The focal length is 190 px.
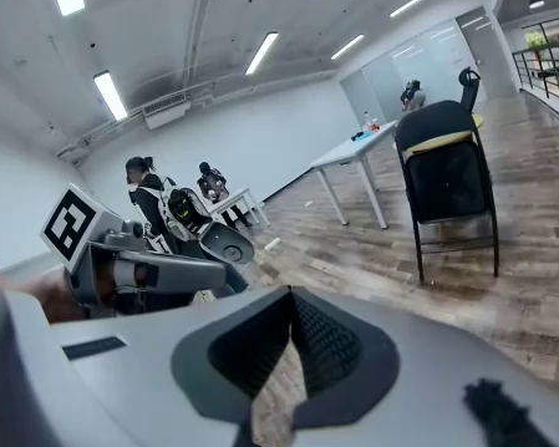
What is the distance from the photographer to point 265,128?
455.9 cm

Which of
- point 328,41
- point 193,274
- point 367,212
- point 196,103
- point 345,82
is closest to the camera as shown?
point 193,274

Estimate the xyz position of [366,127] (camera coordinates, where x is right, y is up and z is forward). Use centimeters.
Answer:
(86.8, 94.4, 158.5)

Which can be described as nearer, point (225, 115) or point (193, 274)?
point (193, 274)

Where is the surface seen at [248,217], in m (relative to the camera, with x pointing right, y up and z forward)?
(-0.692, 0.131, 4.151)

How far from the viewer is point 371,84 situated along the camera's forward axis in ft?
14.88

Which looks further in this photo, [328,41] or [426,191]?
[328,41]

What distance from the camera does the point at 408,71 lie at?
11.598ft

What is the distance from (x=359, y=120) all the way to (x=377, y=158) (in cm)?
345.0

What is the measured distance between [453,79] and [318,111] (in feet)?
13.43

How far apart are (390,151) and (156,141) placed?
201.61 inches

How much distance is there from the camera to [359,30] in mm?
3618

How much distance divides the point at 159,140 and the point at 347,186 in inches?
163.57

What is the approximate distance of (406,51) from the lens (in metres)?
3.20

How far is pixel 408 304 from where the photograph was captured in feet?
2.92

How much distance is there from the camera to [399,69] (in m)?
3.69

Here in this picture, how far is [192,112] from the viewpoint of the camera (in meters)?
3.83

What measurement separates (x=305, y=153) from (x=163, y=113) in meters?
3.71

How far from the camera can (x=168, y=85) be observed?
119.17 inches

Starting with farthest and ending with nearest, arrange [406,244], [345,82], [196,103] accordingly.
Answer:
[345,82], [196,103], [406,244]

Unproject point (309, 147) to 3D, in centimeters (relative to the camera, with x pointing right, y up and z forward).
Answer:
(85.7, 219.8, 507.1)

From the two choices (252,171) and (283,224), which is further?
(252,171)

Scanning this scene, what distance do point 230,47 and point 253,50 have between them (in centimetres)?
71.7
